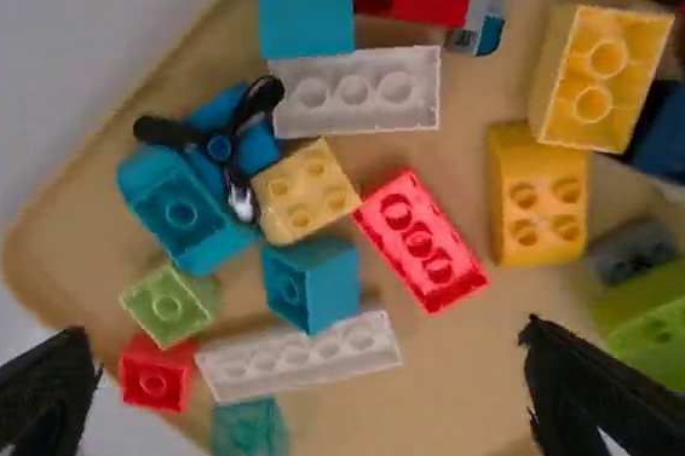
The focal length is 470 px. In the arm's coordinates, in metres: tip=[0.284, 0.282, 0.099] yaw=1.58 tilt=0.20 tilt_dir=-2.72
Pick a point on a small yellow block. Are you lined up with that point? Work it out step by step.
Small yellow block: at (304, 192)
Spot straight below the gripper: (329, 195)
Offset right in the picture ~ -0.010 m
Offset up in the picture ~ 0.001 m
Picture right, in the arm's axes = (cos(yaw), sin(yaw)) = (cos(1.58), sin(1.58)) = (-0.009, 1.000)
Picture up, in the arm's axes = (-sin(yaw), cos(yaw)) = (-1.000, -0.009)
Move = offset right * picture right + offset up * picture up = -0.010 * (-0.009, 1.000) + 0.001 * (-1.000, -0.009) = (-0.001, -0.010) m
Goal = tip + move = (0.284, 0.282) + (-0.001, -0.010) = (0.283, 0.272) m
Length of the move = sqrt((-0.001)**2 + (-0.010)**2) = 0.010 m
Lined up (within 0.02 m)? 0.010 < 0.02, so yes
